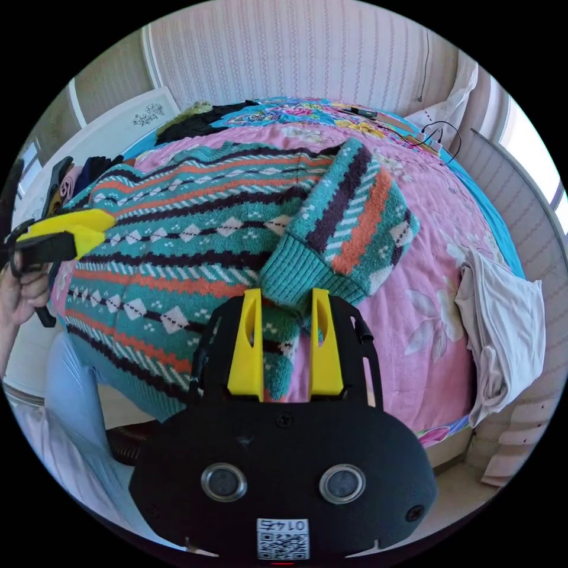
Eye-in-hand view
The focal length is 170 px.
The surface at x=362, y=217 — depth? Reply in plain English.

It's 0.154 m away.

Could you tell me how far apart the surface at x=317, y=148 and the surface at x=197, y=246 really are? Reply in plain English.

0.301 m or so.

How long would a straight line from the surface at x=141, y=348 to the surface at x=325, y=223 be? Reply in plain English.

Roughly 0.221 m.

Give me the depth of the surface at x=317, y=148. Reply in plain English.

The surface at x=317, y=148 sits about 0.262 m away.

Which is further off, the surface at x=197, y=246 or the surface at x=427, y=313? Reply in plain English.

The surface at x=197, y=246 is further.

Find the distance between the surface at x=141, y=348 and the camera. Reply in plain English.

It's 0.130 m away.

